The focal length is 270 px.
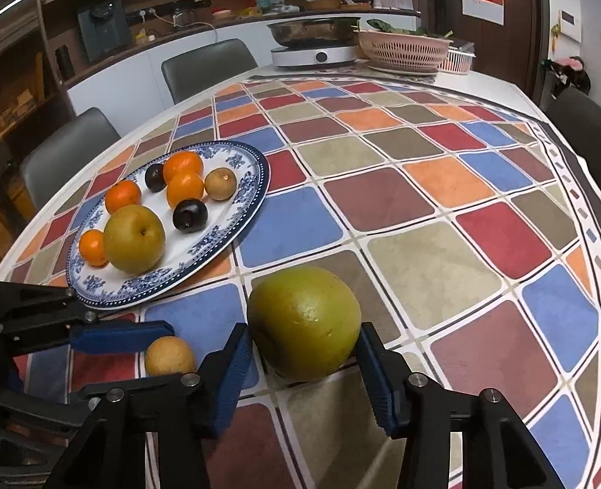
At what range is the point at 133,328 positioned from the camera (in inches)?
4.51

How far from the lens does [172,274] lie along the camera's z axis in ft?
0.505

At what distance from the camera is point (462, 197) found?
18.9 cm

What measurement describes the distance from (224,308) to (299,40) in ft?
2.308

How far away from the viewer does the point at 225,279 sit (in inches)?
6.42

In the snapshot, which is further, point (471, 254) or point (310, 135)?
point (310, 135)

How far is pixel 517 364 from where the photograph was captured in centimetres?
9.7

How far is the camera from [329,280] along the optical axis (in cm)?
10.3

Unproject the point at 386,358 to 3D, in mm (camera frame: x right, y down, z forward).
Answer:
(32, 41, 88)

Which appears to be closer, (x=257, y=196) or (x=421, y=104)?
(x=257, y=196)

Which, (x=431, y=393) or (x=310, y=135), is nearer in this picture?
(x=431, y=393)

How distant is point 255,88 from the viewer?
510mm

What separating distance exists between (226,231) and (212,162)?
126 mm

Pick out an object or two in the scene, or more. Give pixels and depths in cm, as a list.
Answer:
- blue-patterned plate (252, 185): 20.8 cm
- large green fruit (306, 322): 9.0 cm
- small brown fruit (169, 355): 10.7 cm
- pink basket (403, 48): 42.7 cm
- electric cooker (312, 46): 55.6 cm

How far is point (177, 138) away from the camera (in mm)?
363

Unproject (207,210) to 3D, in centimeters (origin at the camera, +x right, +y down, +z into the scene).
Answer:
(-7.6, -2.9, 20.9)

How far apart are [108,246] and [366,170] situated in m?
0.215

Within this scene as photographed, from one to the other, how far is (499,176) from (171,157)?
0.325 meters
